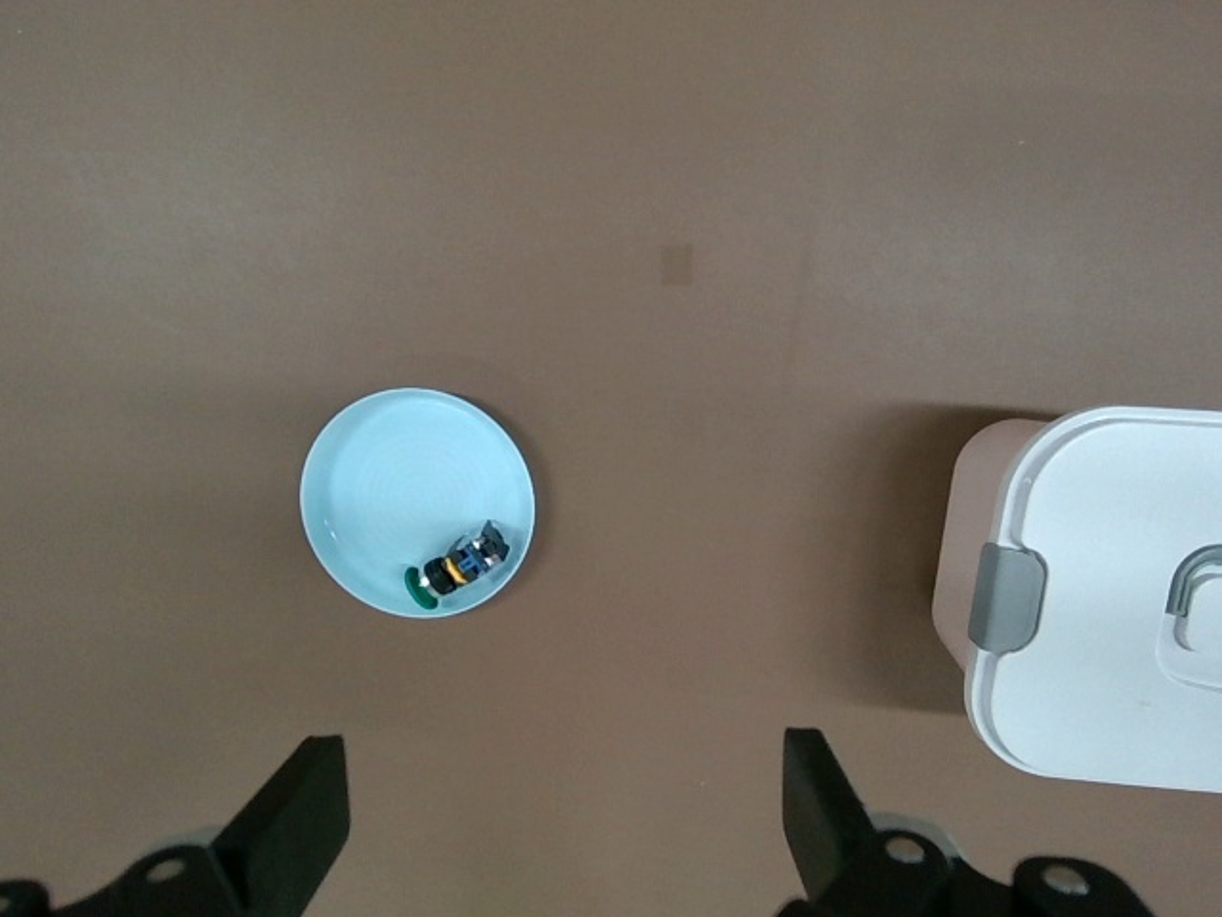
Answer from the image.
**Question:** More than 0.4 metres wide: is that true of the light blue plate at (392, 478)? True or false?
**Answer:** false

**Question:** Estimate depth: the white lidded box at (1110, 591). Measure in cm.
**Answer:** 43.2 centimetres

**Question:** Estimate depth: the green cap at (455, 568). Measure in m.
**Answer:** 0.570 metres

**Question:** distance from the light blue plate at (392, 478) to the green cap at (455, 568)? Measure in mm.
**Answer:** 91 millimetres

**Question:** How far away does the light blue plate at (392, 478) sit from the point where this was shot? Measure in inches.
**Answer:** 23.3 inches

